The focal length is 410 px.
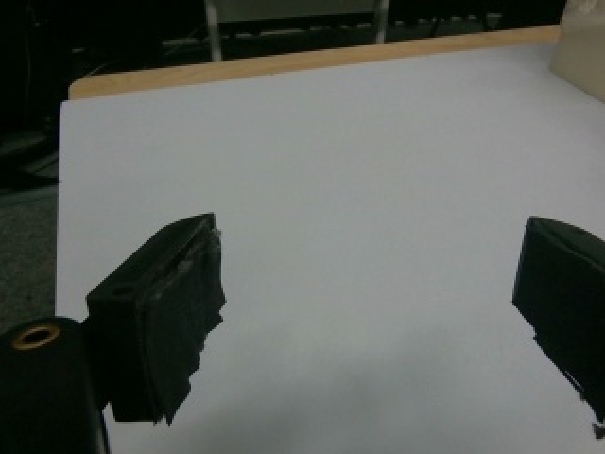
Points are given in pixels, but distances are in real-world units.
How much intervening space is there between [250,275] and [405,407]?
11.1cm

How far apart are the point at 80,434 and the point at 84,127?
361 mm

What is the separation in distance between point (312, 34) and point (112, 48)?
922 millimetres

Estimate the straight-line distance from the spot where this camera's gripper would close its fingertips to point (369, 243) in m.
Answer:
0.154

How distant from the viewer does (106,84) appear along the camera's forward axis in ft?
1.498

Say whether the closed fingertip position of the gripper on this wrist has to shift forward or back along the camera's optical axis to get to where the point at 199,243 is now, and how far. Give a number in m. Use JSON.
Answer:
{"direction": "back", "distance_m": 0.026}

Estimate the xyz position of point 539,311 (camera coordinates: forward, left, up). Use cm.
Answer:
(8.8, -5.3, -1.9)

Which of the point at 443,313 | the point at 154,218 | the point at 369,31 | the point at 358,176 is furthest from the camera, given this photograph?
the point at 369,31

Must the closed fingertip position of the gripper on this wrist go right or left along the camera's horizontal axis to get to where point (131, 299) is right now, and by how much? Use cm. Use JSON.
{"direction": "left", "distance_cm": 4.4}

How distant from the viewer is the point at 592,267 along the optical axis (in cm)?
7.2

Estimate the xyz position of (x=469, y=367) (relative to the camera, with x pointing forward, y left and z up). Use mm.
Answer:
(202, -85, -72)

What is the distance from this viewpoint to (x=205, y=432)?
0.597ft

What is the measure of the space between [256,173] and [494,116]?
9.58 inches

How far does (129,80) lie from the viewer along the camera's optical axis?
459 mm

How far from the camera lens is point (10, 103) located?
48.94 inches

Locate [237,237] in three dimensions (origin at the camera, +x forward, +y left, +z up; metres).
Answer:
(0.267, 0.041, -0.007)

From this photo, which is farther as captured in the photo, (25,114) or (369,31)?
(369,31)

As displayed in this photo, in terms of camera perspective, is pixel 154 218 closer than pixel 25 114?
Yes

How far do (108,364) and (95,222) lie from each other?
23.2 centimetres

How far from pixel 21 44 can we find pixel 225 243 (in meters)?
1.281

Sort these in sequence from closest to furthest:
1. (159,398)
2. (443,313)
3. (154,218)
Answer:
(159,398) < (443,313) < (154,218)

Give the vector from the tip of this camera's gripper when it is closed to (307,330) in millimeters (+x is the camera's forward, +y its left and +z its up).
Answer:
(105, 15, -47)

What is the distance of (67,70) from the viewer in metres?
1.349

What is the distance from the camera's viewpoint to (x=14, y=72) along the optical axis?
1.209 metres

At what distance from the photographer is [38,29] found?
1230 mm

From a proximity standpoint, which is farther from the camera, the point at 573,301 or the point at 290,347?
the point at 290,347

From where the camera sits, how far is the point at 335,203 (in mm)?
291
